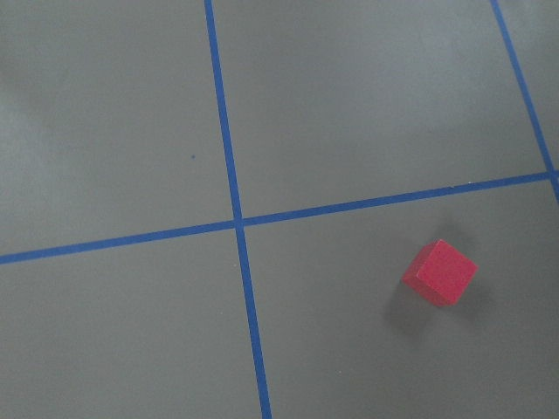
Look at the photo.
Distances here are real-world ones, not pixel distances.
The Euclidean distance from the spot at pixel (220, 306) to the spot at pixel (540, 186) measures 42.7 centimetres.
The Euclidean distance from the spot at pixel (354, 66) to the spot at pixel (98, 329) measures 45.6 centimetres.
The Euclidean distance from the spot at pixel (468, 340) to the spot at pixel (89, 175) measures 49.1 centimetres.
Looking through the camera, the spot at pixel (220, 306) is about 46.6 centimetres away.
